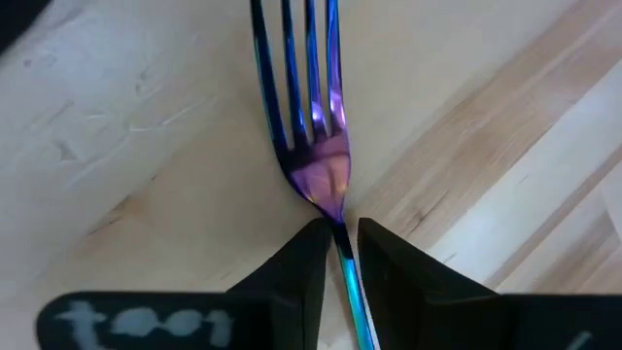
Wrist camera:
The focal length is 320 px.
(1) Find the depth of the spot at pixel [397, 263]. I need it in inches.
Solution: about 2.8 in
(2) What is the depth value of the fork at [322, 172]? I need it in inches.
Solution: about 3.5 in
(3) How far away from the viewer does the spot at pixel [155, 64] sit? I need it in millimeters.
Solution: about 75 mm
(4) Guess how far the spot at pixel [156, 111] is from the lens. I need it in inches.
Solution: about 3.0 in
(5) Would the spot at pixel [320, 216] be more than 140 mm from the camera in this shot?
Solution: no
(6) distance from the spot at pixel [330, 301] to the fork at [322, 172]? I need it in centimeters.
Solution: about 4.5 cm
